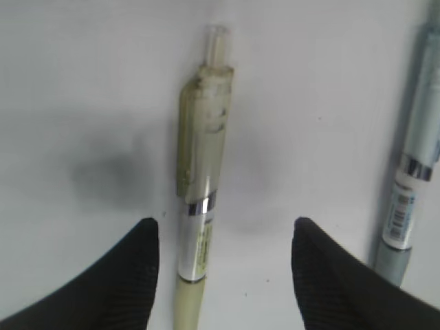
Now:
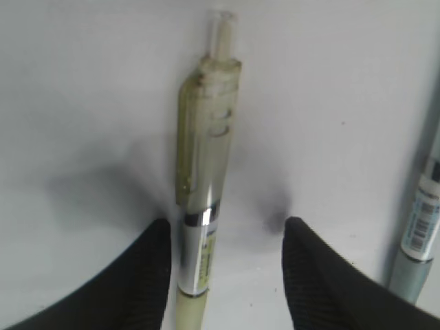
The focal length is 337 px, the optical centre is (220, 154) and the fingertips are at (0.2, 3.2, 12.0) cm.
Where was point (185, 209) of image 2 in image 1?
[184, 199]
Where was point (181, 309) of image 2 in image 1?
[181, 294]
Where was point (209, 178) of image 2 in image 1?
[206, 170]
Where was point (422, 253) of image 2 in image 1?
[401, 242]
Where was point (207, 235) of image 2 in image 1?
[204, 223]
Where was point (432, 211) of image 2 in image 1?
[408, 202]
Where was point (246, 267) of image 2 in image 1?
[241, 256]
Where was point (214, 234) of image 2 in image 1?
[211, 223]
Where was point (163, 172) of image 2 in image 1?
[165, 161]
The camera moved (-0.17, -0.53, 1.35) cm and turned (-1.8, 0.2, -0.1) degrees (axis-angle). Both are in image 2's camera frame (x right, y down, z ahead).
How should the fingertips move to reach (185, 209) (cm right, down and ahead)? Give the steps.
In image 1: (184, 199)
Lens distortion: small
With the camera's turn undone = (184, 199) rotated by (1.8, -0.2, 0.1) degrees = (183, 188)
Shift in y = 188 - 209 = -21 px
Pixels from centre = 188 - 154 = 34 px
Depth = (focal length · move down - pixels from centre · move ahead) / shift = (337 · (-0.53) - 34 · 1.35) / (-21) = (-178.61 - 45.9) / (-21) = -224.51 / (-21) = 10.7 cm
Right of the camera = (x - centre x) · depth / focal length = (185 - 220) · 10.7 / 337 = -1.1 cm
Down from the camera = (y - centre y) · depth / focal length = (209 - 154) · 10.7 / 337 = 1.7 cm
From the fingertips = (right, down, depth) - fingertips = (-1.1, 1.7, 10.7) - (0.2, 3.2, 12.0) = (-1.3, -1.5, -1.3) cm
If I closed now, would that point be between the fingertips? no
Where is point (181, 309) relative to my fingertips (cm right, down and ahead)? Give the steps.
In image 1: (181, 294)
Lens distortion: small
With the camera's turn undone = (181, 294) rotated by (1.8, -0.2, 0.1) degrees = (180, 282)
Shift in y = 282 - 309 = -27 px
Pixels from centre = 282 - 154 = 128 px
Depth = (focal length · move down - pixels from centre · move ahead) / shift = (337 · (-0.53) - 128 · 1.35) / (-27) = (-178.61 - 172.8) / (-27) = -351.41 / (-27) = 13.0 cm
Right of the camera = (x - centre x) · depth / focal length = (181 - 220) · 13.0 / 337 = -1.5 cm
Down from the camera = (y - centre y) · depth / focal length = (309 - 154) · 13.0 / 337 = 6.0 cm
From the fingertips = (right, down, depth) - fingertips = (-1.5, 6.0, 13.0) - (0.2, 3.2, 12.0) = (-1.7, 2.8, 1.0) cm
If I closed now, would that point be between the fingertips? no
